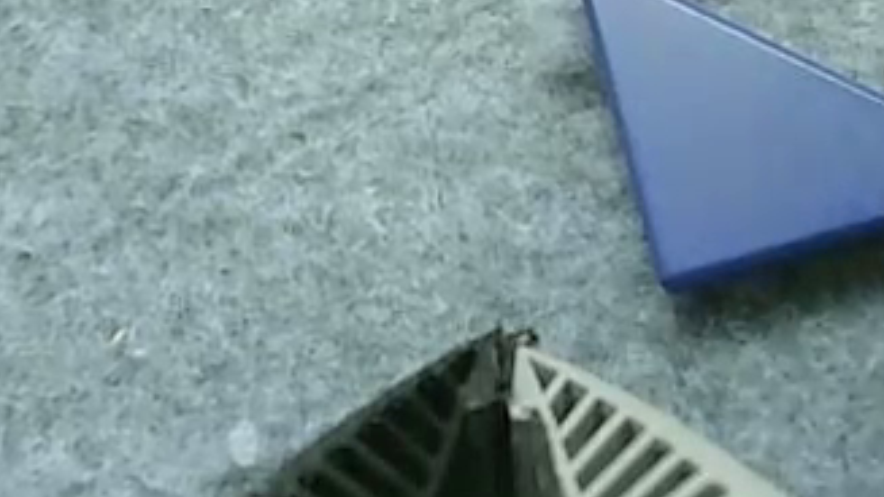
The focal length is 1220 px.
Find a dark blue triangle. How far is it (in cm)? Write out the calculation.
Location: (769, 160)
Endpoints: (704, 283), (810, 62)
Size in the image = sqrt((810 - 704)**2 + (283 - 62)**2) = 245 px
Actual size ~ 3.1 cm
Depth = focal length * actual size / size in the image = 1220 * 3.1 / 245 = 15.4 cm
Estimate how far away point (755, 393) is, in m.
0.152
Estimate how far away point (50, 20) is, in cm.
19.0
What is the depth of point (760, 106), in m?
0.151
